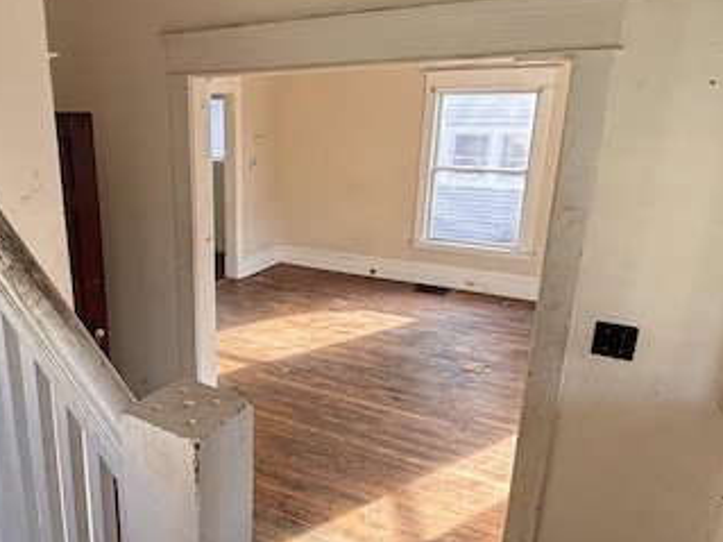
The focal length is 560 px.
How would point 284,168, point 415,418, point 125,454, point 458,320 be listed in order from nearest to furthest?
1. point 125,454
2. point 415,418
3. point 458,320
4. point 284,168

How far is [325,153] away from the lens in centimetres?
632

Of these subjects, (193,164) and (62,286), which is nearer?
(62,286)

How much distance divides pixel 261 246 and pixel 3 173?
4.94 m

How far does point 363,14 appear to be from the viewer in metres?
2.02

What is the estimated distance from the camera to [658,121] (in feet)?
5.91

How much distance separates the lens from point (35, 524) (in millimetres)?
929

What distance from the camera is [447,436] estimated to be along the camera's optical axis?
3425mm

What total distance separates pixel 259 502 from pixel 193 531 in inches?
81.9

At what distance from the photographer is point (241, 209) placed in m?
6.01

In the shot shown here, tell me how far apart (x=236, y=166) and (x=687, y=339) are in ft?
15.4

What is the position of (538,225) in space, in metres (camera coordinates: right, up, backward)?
(1.55, 0.41, -5.71)

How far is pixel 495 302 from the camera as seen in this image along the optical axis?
5.79m

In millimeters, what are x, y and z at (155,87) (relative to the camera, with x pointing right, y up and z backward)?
(-952, 829, -2429)

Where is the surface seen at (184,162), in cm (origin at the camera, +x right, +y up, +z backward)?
(-83, 49, -246)

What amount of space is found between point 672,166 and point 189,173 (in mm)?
1784

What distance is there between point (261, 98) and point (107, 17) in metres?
3.65

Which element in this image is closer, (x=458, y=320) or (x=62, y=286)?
(x=62, y=286)

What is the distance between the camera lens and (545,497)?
2.14 meters

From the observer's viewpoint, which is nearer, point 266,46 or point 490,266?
point 266,46

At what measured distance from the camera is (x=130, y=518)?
2.48 ft

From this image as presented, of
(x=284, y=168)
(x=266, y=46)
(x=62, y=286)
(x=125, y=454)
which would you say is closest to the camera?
(x=125, y=454)

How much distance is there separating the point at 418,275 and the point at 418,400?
101 inches
